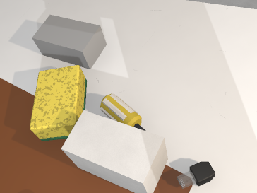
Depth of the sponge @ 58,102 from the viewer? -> Approx. 0.339 metres
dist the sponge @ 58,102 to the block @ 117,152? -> Approx. 0.111 metres
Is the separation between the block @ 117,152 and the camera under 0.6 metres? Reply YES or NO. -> YES
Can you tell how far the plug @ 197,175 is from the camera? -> Approx. 0.283 metres
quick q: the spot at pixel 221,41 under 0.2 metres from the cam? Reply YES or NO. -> NO
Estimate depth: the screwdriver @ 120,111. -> Approx. 0.327 metres
